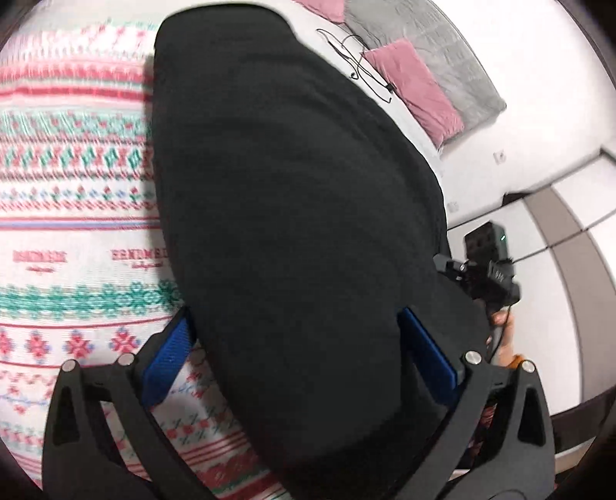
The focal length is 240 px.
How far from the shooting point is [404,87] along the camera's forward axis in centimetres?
105.5

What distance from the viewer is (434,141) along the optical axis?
1.209 metres

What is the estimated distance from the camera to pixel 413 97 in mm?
1074

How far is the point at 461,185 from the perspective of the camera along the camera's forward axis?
148.9 cm
